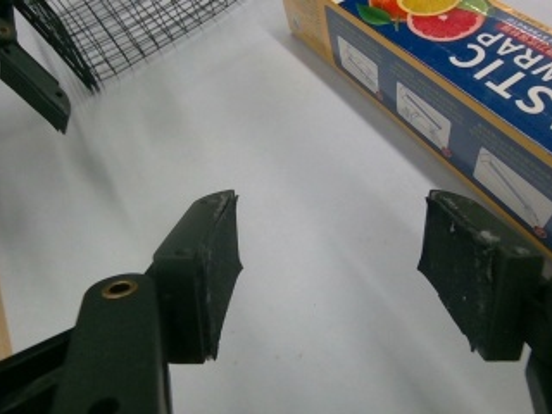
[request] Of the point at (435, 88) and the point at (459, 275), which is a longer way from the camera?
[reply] the point at (435, 88)
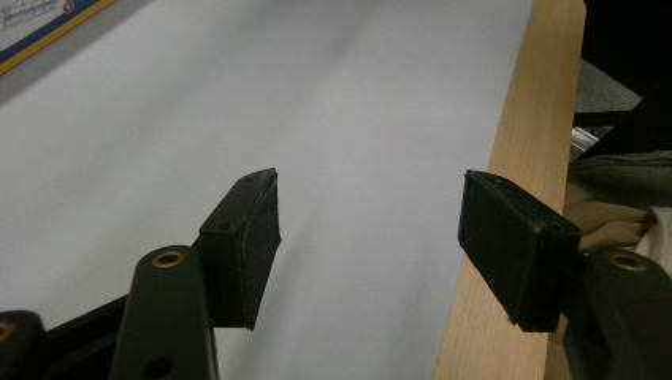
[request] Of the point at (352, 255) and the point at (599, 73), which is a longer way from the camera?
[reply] the point at (599, 73)
